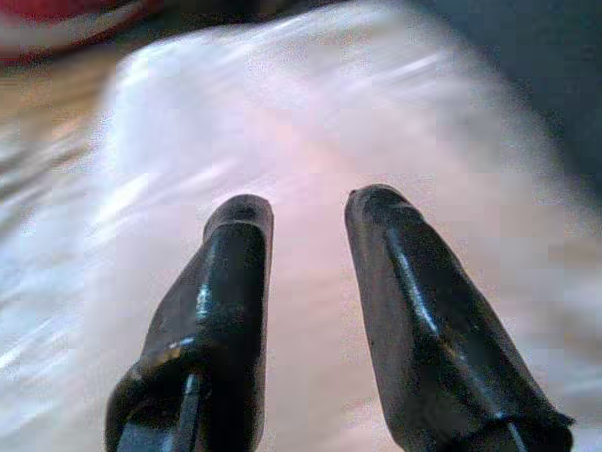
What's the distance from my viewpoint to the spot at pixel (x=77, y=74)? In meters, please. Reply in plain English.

The depth of the spot at pixel (x=77, y=74) is 0.736 meters.

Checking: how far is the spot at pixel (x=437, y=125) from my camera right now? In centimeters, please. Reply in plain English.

From the lens, the spot at pixel (x=437, y=125) is about 31.2 centimeters away.

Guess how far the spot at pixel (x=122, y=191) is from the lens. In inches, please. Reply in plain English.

The camera sees the spot at pixel (x=122, y=191) at a depth of 11.4 inches.

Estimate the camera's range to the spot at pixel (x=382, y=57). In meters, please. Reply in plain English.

From the lens, the spot at pixel (x=382, y=57) is about 0.372 meters away.

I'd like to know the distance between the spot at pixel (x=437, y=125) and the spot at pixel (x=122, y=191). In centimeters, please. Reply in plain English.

Measured in 3D, the distance from the spot at pixel (x=437, y=125) to the spot at pixel (x=122, y=191) is 24.2 centimeters.

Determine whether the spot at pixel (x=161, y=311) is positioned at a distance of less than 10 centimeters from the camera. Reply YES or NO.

YES.

